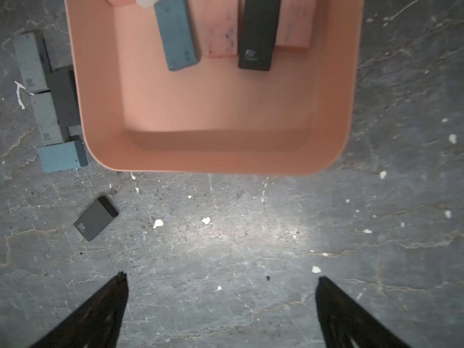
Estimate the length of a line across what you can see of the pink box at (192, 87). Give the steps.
Actual size ≈ 18.9 cm
Opposite edges: (77, 87), (354, 87)
Apparent size = 354 - 77 = 277 px
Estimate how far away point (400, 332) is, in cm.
18.9
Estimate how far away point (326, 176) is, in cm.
16.9
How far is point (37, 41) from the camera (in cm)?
18.1
